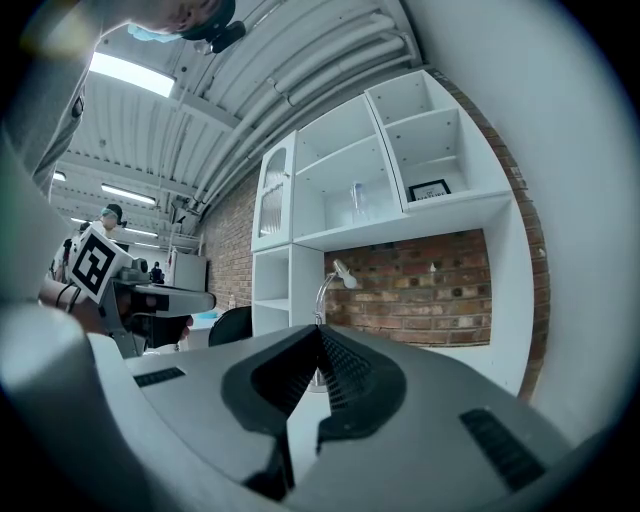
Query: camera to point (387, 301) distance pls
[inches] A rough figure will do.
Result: 24 in
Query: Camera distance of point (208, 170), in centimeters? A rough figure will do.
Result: 152 cm
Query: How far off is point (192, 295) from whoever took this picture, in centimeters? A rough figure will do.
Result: 14 cm
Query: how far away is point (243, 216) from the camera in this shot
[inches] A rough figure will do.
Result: 61 in
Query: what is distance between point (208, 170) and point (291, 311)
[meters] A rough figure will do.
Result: 2.09 m
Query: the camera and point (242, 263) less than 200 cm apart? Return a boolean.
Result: true
